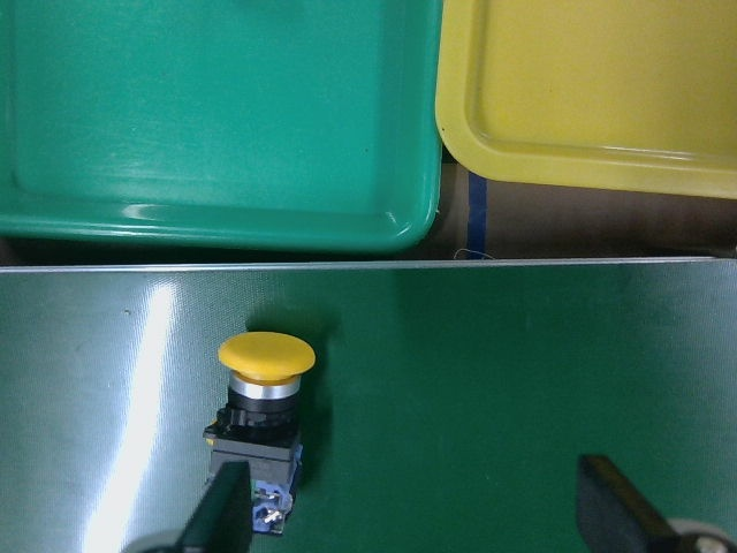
[request] In gripper-forward terms, how far away is the yellow button from the tips? A rough figure will do.
[reply] The yellow button is 5 centimetres ahead.
[request] To center the gripper's aim on the yellow button, which vertical direction in the camera picture?
[reply] In the picture, up.
[request] Please report the left/right offset of the yellow button from the gripper. A rough figure will do.
[reply] About 5 centimetres left.
